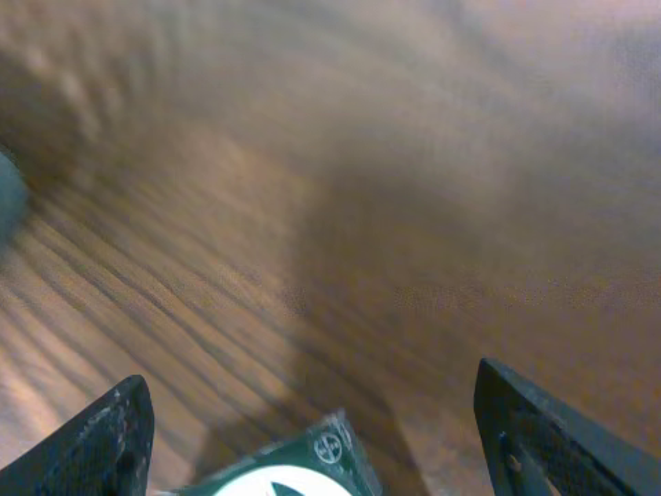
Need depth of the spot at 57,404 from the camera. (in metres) approx. 0.164m
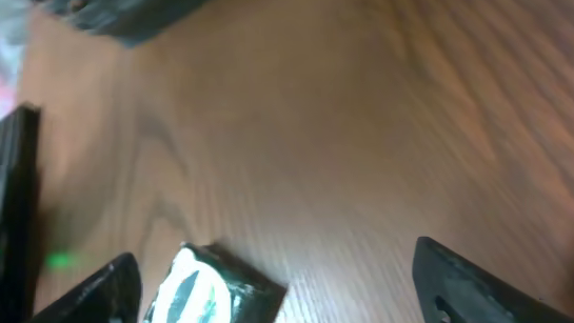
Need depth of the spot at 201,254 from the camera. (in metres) approx. 0.213m
